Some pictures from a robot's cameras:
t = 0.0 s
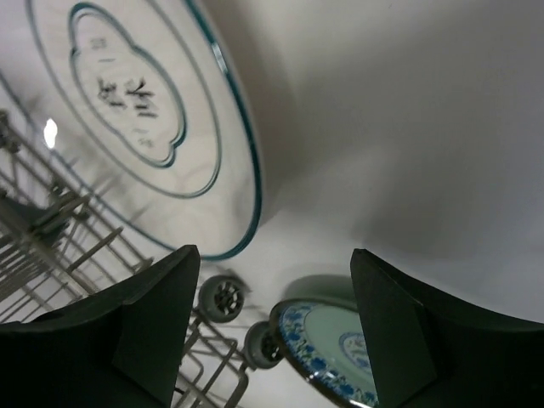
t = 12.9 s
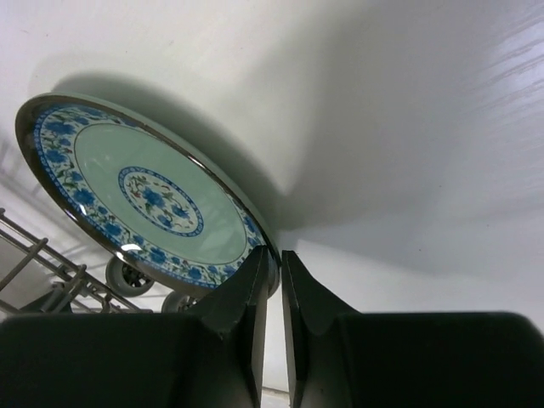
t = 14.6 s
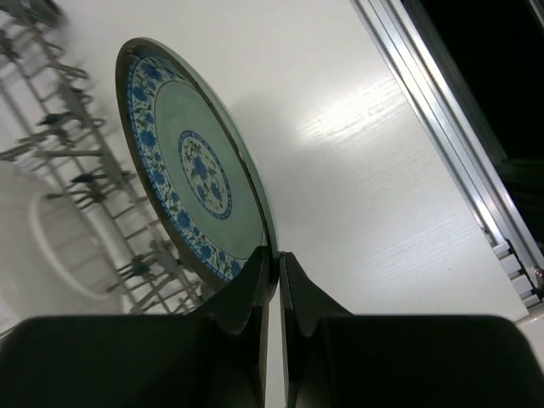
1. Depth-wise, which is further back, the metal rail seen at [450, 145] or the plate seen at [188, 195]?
The metal rail.
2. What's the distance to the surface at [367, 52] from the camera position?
Roughly 35.7 cm.
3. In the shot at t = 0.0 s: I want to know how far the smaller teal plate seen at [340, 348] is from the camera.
Roughly 22.6 cm.
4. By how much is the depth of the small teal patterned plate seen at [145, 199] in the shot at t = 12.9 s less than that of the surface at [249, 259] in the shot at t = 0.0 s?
5.1 cm.
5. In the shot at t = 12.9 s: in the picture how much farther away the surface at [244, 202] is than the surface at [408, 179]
Roughly 2.2 cm.
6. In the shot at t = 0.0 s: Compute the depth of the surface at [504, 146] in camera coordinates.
Roughly 9.7 cm.
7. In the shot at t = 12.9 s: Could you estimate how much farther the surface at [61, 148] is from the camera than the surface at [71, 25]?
Roughly 4.2 cm.
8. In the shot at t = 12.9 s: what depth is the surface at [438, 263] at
Roughly 13.4 cm.
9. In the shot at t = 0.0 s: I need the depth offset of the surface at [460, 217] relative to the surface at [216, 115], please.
Roughly -3.7 cm.
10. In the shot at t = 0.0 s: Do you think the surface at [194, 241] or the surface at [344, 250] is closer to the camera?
The surface at [344, 250].
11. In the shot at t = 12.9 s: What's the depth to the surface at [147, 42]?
Roughly 11.1 cm.
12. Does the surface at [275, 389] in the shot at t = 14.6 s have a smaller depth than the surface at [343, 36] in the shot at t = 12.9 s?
No.
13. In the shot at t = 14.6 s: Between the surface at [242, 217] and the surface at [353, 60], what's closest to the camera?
The surface at [242, 217].
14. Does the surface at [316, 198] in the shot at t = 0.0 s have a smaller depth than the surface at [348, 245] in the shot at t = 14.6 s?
Yes.
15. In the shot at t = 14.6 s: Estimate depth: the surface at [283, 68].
Roughly 37.0 cm.
